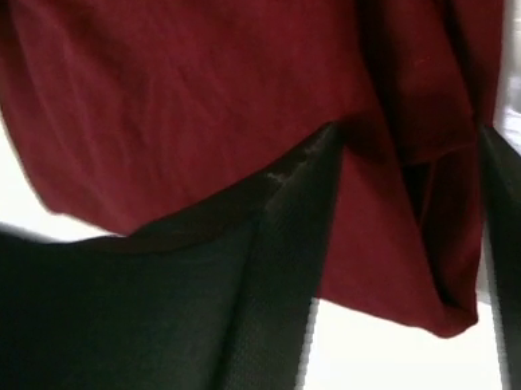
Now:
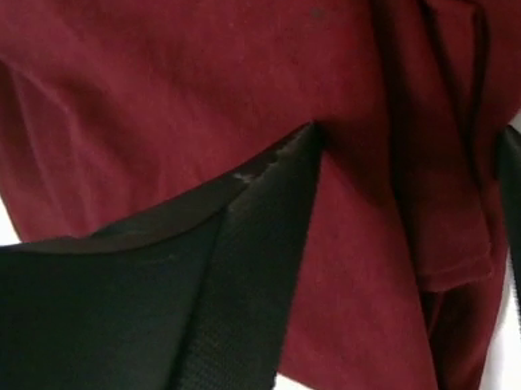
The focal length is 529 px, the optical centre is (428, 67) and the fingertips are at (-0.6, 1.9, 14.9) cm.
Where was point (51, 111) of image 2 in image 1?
[45, 35]
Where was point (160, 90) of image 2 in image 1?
out of view
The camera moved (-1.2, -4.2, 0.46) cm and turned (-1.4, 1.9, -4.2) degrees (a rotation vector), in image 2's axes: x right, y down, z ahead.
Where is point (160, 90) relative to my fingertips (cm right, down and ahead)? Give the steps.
Match in image 1: out of view, so can't triangulate
Depth ≈ 16.5 cm
Right of the camera = (x - centre x) · depth / focal length = (160 - 428) · 16.5 / 529 = -8.4 cm
Down from the camera = (y - centre y) · depth / focal length = (90 - 67) · 16.5 / 529 = 0.7 cm
Offset = (right, down, depth) - fingertips = (-8.4, 0.7, 16.5) - (-0.6, 1.9, 14.9) = (-7.8, -1.2, 1.6) cm
Between the fingers? no
